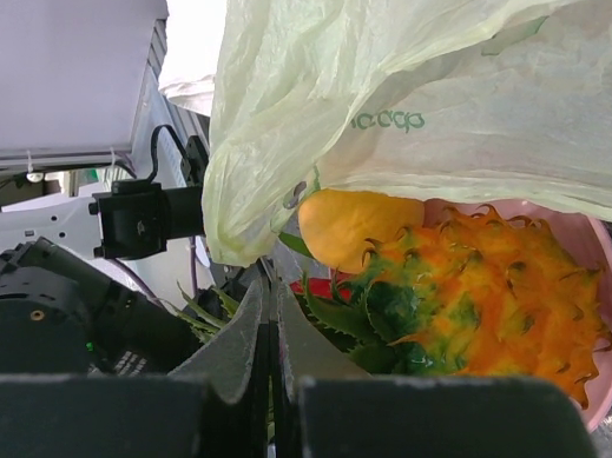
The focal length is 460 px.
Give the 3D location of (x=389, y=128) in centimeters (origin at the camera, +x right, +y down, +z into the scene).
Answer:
(4.0, -4.8, 22.2)

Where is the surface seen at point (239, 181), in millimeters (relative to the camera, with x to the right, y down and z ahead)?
(-34, -24, 234)

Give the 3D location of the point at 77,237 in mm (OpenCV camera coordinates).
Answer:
(-239, 9, 467)

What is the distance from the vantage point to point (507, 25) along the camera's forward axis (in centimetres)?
13.1

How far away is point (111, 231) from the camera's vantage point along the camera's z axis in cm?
47.9

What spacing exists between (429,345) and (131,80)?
2.326 ft

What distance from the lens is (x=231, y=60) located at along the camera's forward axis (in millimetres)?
272

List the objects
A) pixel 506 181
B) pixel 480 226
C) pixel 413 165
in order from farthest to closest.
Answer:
pixel 480 226 → pixel 413 165 → pixel 506 181

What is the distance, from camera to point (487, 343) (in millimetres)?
208

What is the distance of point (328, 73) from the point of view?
23.0cm

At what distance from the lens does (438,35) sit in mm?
162

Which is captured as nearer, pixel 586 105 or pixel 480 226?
pixel 586 105

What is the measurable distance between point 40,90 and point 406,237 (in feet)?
2.253

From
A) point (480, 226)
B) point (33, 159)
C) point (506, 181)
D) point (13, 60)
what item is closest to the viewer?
point (506, 181)

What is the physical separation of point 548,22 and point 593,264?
0.115 metres

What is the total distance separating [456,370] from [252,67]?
19.6 cm

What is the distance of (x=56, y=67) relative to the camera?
672mm

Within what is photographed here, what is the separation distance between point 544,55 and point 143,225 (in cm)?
43.1

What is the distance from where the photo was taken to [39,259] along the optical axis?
242 mm

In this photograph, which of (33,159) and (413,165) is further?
(33,159)

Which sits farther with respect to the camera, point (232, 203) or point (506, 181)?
point (232, 203)

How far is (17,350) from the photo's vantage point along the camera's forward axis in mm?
177
